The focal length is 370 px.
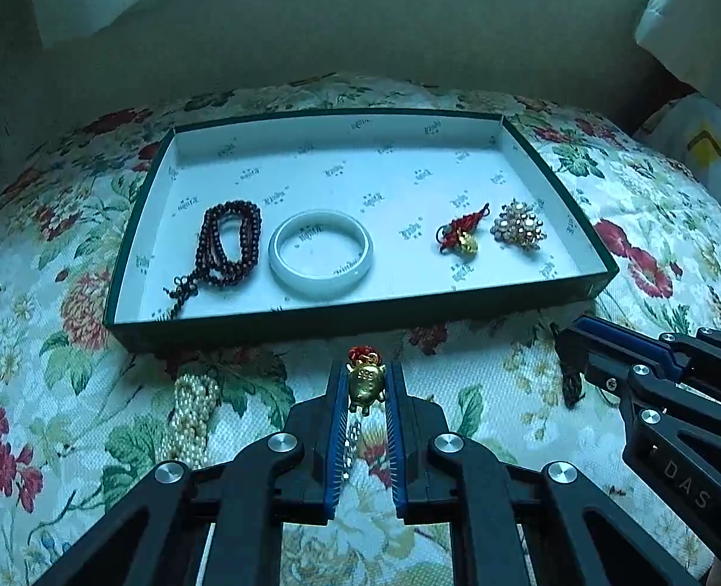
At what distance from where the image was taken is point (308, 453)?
3.11 inches

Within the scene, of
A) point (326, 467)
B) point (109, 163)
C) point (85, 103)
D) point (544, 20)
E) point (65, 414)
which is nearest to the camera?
point (326, 467)

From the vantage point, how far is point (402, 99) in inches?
16.12

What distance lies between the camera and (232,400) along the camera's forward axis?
18.6 cm

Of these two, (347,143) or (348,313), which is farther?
(347,143)

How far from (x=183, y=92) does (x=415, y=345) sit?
501 mm

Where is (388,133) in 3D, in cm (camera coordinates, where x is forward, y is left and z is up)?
(33.2, -2.7, 15.4)

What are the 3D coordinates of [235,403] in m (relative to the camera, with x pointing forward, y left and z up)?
(0.185, 0.068, -0.060)

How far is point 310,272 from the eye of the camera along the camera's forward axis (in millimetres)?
238

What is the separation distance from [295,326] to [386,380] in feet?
0.304

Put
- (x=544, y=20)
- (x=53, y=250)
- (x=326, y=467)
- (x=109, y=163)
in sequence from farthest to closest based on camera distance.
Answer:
1. (x=544, y=20)
2. (x=109, y=163)
3. (x=53, y=250)
4. (x=326, y=467)

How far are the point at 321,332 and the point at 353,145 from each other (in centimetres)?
20.5

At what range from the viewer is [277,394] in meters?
0.190

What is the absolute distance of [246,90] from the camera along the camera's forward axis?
1.449 ft

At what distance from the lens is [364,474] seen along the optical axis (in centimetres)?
16.8

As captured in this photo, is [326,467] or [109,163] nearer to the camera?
[326,467]

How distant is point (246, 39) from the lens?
426mm

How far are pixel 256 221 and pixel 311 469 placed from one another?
0.663 ft

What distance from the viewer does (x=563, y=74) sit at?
0.547 meters

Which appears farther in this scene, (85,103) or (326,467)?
(85,103)

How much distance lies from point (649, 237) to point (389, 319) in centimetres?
31.0

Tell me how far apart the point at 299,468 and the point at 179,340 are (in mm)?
143

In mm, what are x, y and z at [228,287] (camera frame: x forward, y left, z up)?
(226, 85, 4)
